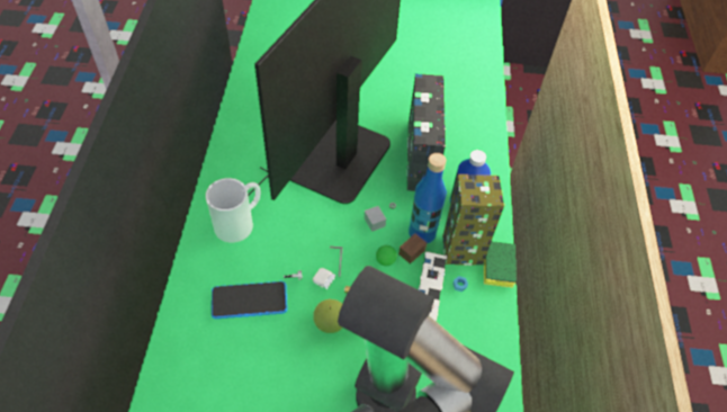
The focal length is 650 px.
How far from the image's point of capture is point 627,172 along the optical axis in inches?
51.88

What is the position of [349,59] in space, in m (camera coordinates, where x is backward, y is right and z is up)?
(-1.247, -0.027, 0.281)

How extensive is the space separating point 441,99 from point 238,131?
0.48m

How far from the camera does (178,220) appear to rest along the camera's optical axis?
1714 millimetres

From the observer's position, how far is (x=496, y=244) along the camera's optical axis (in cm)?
131.3

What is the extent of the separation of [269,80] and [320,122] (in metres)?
0.27

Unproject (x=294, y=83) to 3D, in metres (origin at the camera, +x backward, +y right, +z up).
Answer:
(-1.074, -0.115, 0.202)

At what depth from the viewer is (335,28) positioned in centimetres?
114.1

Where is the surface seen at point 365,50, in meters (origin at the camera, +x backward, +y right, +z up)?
(-1.320, 0.003, 0.316)

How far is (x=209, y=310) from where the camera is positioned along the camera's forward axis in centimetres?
122.5

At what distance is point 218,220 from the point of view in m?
1.26

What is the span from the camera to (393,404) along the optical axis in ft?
3.38

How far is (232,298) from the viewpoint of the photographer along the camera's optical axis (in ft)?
4.04

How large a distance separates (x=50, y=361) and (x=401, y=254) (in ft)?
2.18

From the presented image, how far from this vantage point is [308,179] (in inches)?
55.61

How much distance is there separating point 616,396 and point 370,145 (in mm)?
733

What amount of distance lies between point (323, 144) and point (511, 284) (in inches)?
20.62
